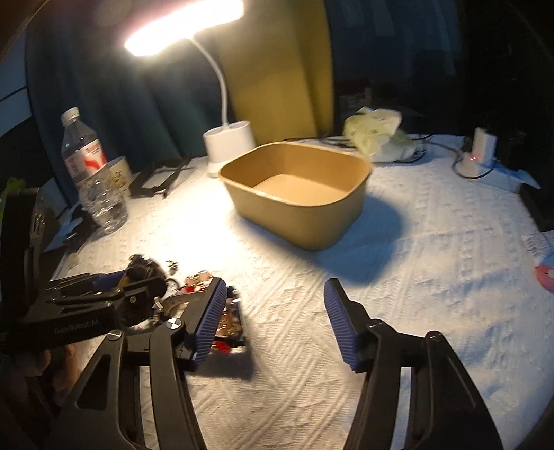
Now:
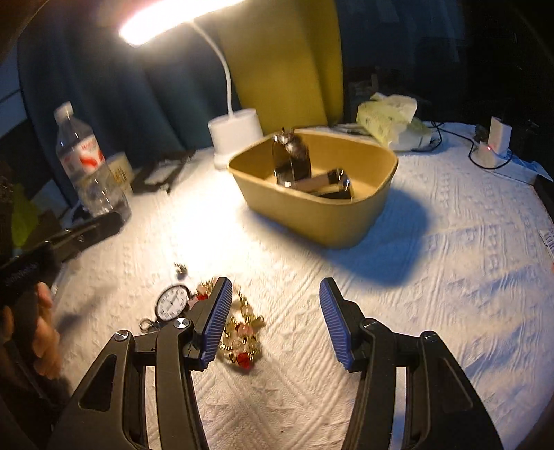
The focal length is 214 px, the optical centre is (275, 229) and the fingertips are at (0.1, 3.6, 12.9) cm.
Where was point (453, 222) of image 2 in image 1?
[428, 228]
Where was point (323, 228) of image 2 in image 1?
[301, 231]
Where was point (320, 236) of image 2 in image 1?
[298, 238]
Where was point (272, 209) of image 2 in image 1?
[258, 214]
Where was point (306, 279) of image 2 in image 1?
[282, 276]
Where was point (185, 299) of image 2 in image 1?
[174, 292]
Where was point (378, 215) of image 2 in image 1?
[354, 220]
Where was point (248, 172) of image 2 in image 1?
[237, 179]
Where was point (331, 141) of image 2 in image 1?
[315, 152]
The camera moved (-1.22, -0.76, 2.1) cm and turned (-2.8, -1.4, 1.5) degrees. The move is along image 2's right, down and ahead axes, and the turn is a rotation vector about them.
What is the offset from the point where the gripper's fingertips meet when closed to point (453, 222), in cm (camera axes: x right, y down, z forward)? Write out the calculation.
Match in image 1: (428, 228)
Lens distortion: too large to triangulate
Estimated depth ≈ 15.9 cm
Right of the camera ≈ 17.9 cm
Down from the camera ≈ -0.7 cm
From the fingertips = (right, down, depth) - fingertips = (17.9, -0.7, 15.9) - (0.1, 3.6, 12.9) = (17.8, -4.3, 3.0) cm
Between the fingers? no
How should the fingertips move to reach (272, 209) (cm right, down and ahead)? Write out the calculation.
Match in image 1: (258, 214)
Lens distortion: too large to triangulate
Estimated depth ≈ 19.4 cm
Right of the camera = (x - centre x) × depth / focal length = (272 - 275) × 19.4 / 214 = -0.3 cm
Down from the camera = (y - centre y) × depth / focal length = (209 - 229) × 19.4 / 214 = -1.8 cm
From the fingertips = (right, down, depth) - fingertips = (-0.3, -1.8, 19.4) - (0.1, 3.6, 12.9) = (-0.4, -5.4, 6.5) cm
Between the fingers? no
